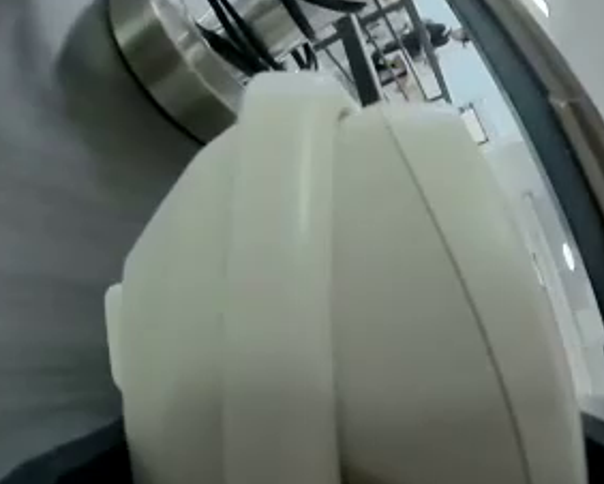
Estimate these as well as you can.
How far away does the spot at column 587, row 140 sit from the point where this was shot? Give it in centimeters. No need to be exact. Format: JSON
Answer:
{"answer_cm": 24}
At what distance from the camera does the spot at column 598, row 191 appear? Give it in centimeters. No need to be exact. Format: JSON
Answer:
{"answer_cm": 23}
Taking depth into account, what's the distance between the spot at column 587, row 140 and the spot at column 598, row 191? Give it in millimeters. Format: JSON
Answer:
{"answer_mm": 56}
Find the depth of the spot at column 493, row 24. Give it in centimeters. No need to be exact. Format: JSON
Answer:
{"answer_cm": 31}
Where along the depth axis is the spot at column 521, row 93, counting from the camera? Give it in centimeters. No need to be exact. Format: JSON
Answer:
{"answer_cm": 29}
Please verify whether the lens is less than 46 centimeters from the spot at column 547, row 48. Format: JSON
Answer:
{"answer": true}
